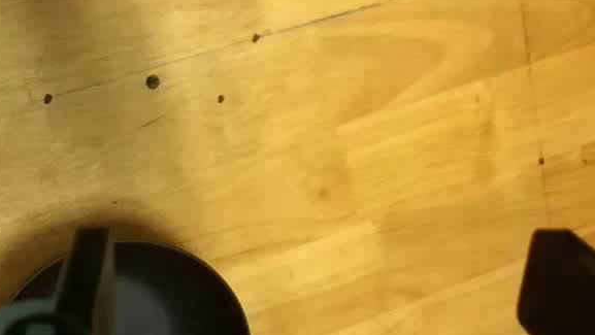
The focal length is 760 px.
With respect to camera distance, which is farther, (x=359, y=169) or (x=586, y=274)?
(x=359, y=169)

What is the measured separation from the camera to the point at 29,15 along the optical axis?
1.493ft

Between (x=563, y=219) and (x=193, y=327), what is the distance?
1.010 ft

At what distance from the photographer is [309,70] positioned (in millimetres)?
528

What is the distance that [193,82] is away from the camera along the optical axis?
0.498m

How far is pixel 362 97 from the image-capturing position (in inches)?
21.46

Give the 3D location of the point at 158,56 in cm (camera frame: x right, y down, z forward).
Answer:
(-9.0, -7.2, 48.7)

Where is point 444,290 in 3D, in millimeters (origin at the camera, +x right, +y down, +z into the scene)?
(110, 94, 590)

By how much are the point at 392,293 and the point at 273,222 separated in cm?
11.1

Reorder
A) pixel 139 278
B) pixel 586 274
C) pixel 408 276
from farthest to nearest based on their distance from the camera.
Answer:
pixel 408 276
pixel 139 278
pixel 586 274

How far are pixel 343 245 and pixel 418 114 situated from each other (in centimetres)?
10.7

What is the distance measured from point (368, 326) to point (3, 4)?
340mm

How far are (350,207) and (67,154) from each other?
0.669 ft

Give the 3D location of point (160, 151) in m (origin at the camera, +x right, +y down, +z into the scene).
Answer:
(-0.091, -0.011, 0.494)

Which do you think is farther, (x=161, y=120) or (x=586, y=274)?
(x=161, y=120)

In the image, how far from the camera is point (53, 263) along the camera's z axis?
1.551 ft

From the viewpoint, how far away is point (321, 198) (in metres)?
0.542

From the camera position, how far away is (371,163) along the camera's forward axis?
0.554 m

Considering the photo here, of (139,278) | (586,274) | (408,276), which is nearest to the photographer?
(586,274)

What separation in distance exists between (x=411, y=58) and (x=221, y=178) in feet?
0.528

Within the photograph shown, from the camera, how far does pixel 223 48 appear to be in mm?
503

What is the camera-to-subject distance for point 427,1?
55.6 cm
